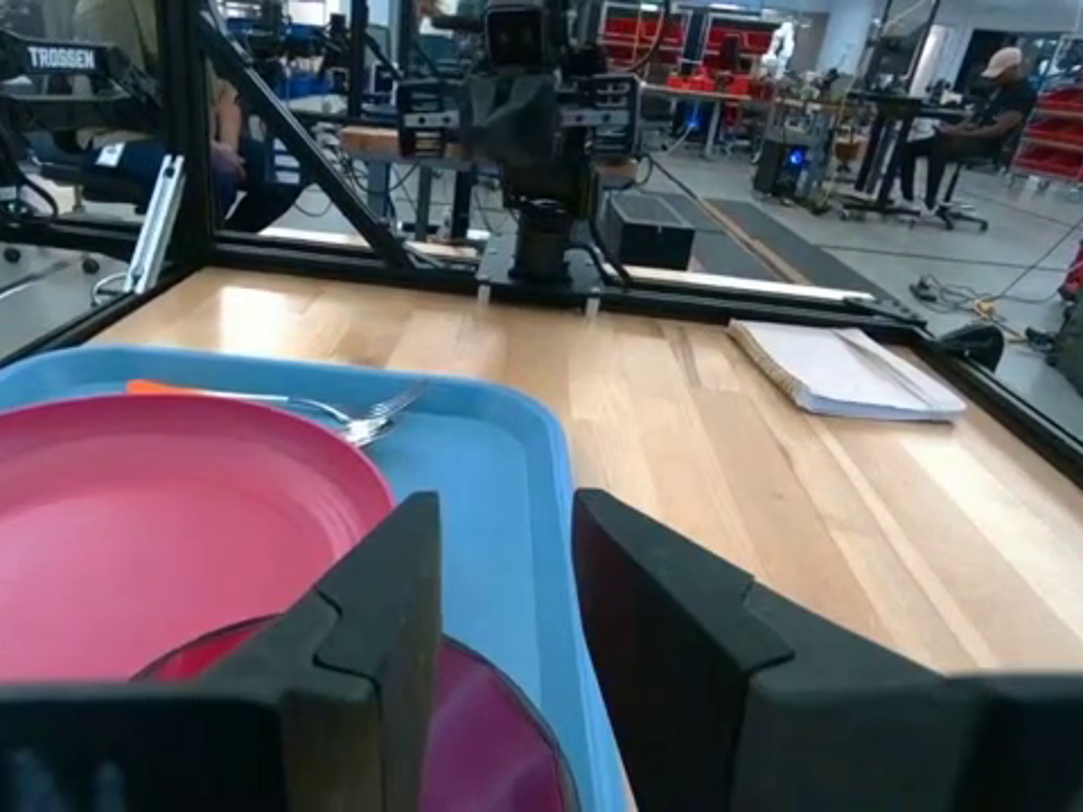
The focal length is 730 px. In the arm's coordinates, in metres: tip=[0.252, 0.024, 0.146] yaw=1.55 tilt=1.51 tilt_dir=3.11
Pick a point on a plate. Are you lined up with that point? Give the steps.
Plate: at (93, 526)
Spot straight below the gripper: (480, 794)
Gap right in the image: about -0.165 m
Gap up in the image: about 0.194 m
Image right, in the arm's axes = (cos(yaw), sin(yaw)) = (cos(1.55), sin(1.55)) = (0.021, 1.000)
Image up, in the arm's axes = (-sin(yaw), cos(yaw)) = (-1.000, 0.021)
Move = gap right * image right + gap up * image up = -0.165 * (0.021, 1.000) + 0.194 * (-1.000, 0.021) = (-0.197, -0.161) m
Goal = tip + move = (0.252, 0.024) + (-0.197, -0.161) = (0.055, -0.137) m
Distance to move = sqrt((-0.197)^2 + (-0.161)^2) = 0.254 m
Lined up (within 0.02 m)? 0.254 >= 0.02, so no
